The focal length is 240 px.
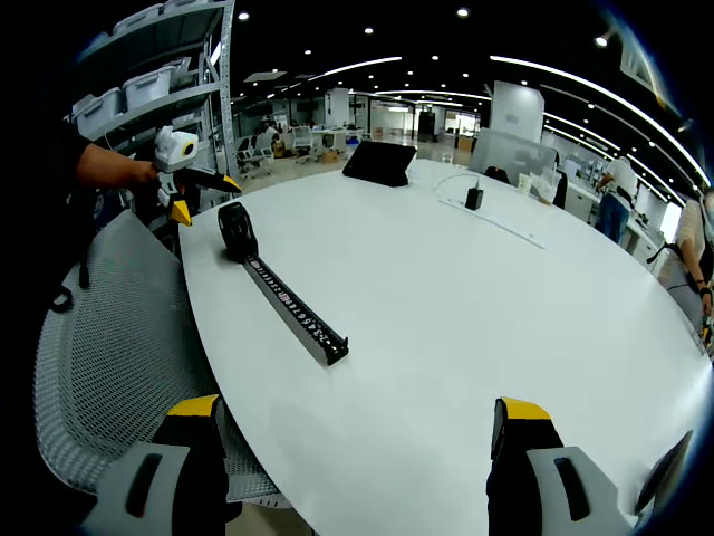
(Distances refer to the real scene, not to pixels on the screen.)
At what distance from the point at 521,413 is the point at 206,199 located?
1347 mm

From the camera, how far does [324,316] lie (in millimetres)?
247

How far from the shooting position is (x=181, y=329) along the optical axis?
0.781ft

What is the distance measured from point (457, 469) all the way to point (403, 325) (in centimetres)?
15.2

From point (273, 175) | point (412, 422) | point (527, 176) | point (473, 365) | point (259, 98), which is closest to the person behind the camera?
point (412, 422)

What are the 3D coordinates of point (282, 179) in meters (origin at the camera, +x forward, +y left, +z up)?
(3.205, 1.160, 1.566)

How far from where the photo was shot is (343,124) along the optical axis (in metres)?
4.843

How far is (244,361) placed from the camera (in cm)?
20.2

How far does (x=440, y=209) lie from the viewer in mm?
477

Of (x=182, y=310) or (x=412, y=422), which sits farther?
(x=182, y=310)

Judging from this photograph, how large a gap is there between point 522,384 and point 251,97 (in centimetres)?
648.7

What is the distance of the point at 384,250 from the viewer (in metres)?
0.346

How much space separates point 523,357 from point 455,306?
10.1 cm

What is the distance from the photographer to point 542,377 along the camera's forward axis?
0.576 feet

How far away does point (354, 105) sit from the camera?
15.405 feet

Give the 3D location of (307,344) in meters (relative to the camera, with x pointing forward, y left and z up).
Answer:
(0.220, 0.050, -0.060)

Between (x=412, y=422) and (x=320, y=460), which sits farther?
(x=412, y=422)
